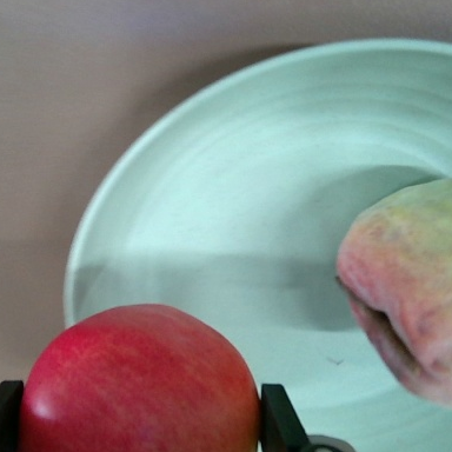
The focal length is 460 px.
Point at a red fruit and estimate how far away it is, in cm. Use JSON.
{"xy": [140, 406], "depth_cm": 12.1}
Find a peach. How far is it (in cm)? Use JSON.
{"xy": [451, 290], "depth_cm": 14.1}
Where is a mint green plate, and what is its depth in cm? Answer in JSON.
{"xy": [186, 243], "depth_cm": 19.8}
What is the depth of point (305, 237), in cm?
19.7
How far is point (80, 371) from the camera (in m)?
0.128
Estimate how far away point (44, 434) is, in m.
0.125
